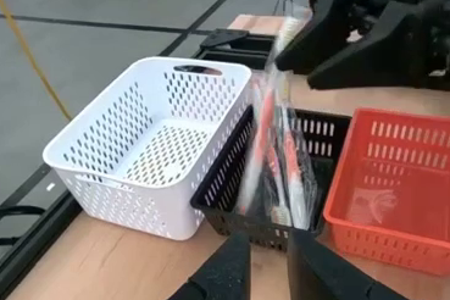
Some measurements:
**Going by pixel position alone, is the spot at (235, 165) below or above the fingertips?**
Above.

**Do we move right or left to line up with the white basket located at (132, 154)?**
Left.

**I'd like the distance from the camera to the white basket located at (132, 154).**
0.469 m.

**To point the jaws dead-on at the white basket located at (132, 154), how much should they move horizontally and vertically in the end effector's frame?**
Left: 0.126 m, then down: 0.081 m.

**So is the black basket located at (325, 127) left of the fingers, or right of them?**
Right.

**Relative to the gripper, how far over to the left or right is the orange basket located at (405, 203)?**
Right: 0.156 m.

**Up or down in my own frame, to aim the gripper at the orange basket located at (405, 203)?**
Down.

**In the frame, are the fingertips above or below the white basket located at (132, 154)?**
Below.

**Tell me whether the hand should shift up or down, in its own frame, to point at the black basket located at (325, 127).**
Down.

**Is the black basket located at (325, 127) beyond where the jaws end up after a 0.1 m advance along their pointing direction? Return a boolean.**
True

